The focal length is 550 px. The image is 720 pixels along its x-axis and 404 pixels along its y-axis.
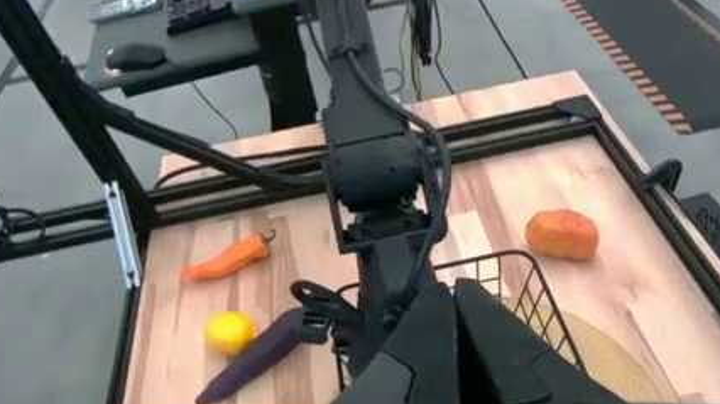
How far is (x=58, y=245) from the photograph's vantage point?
0.883m

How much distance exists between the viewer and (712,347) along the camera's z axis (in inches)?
23.33

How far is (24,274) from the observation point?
83.14 inches

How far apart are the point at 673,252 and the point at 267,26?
2.760ft

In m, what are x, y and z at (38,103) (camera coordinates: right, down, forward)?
(-1.719, -0.524, 3.001)

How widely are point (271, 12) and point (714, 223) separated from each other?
0.933 meters

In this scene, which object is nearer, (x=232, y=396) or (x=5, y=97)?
(x=232, y=396)

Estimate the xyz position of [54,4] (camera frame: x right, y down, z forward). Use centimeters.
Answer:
(-198.4, -128.8, 365.5)

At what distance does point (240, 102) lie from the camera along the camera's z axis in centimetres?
252.6

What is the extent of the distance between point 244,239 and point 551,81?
61.2 centimetres

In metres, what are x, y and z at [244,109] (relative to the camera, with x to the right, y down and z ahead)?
(-0.516, -0.417, 2.490)

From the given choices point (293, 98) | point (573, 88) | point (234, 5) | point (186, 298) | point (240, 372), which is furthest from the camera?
point (293, 98)

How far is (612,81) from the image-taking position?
2402mm

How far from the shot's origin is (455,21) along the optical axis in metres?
2.976

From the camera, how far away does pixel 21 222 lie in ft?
2.953

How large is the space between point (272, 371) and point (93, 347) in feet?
4.635

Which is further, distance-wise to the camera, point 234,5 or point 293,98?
point 293,98

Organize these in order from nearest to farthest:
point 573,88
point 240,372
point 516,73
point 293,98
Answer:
1. point 240,372
2. point 573,88
3. point 293,98
4. point 516,73

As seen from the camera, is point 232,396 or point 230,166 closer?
point 232,396

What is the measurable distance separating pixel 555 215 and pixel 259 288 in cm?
41.1

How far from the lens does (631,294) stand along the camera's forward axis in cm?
65.8

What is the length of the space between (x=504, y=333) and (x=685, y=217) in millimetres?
763

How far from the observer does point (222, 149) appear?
0.989 m
